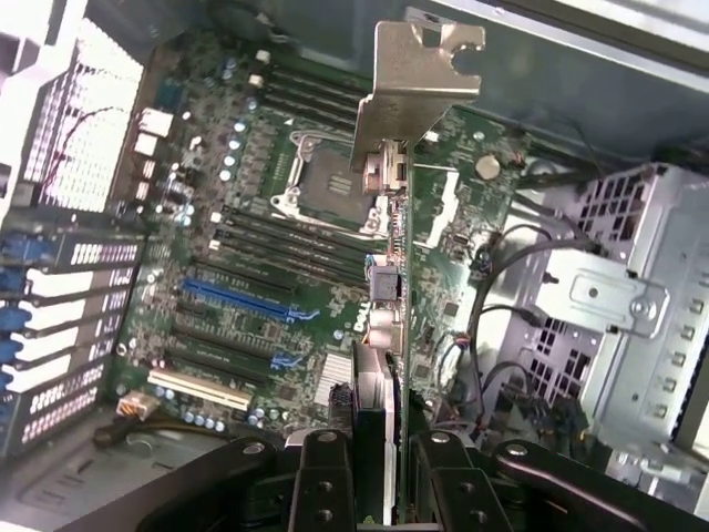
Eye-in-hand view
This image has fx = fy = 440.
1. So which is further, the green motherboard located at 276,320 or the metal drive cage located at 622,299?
green motherboard
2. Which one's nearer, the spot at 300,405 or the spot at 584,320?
spot at 584,320
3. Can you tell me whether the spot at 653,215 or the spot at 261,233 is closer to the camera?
spot at 653,215
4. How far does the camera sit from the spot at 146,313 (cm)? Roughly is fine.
37
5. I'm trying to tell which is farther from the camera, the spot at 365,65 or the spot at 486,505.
spot at 365,65
